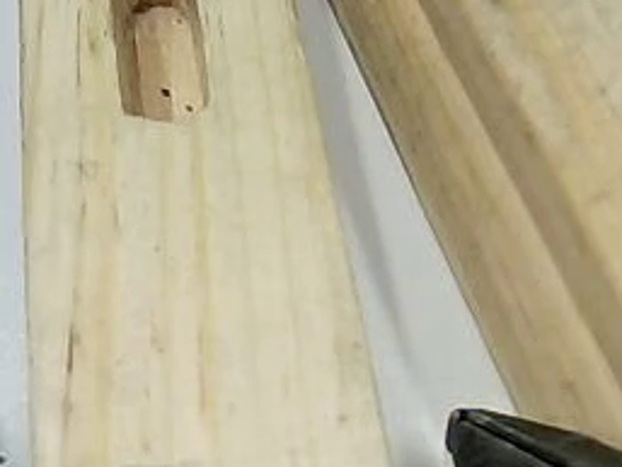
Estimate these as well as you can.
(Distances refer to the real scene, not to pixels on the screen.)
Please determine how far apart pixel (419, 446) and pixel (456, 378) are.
1.3 centimeters
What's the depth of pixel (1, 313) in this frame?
10.8 centimeters
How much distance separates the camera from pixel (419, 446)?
10.7 centimeters
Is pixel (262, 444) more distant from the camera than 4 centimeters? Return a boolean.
true
